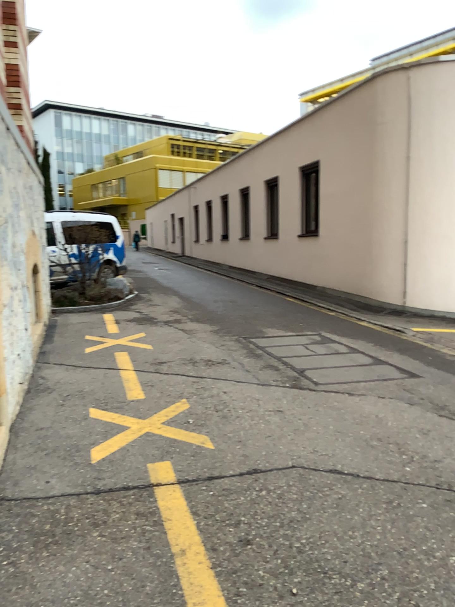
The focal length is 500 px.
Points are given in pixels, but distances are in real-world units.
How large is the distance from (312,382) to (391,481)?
77.4 inches

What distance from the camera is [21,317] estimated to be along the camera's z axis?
4105 millimetres

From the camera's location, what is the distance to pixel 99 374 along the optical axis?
4.88 metres

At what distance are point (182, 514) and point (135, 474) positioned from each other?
0.51 metres

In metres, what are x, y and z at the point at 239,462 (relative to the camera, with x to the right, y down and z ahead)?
(0.08, 1.04, 3.16)

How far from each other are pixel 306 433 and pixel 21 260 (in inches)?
107

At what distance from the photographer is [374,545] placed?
233 cm

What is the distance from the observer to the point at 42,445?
10.8 ft

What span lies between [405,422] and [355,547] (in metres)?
1.75

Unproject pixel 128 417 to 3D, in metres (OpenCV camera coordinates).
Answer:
(-0.75, 0.92, 3.82)

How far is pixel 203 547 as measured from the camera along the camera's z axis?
7.56 feet

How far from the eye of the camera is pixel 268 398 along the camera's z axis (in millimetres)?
4363

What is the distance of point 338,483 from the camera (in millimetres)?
2893

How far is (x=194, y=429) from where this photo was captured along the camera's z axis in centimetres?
366

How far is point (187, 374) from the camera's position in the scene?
16.2 ft

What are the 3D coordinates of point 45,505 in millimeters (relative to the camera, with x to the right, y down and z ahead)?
(-947, 1086, 2609)

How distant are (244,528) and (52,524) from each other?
0.94 m
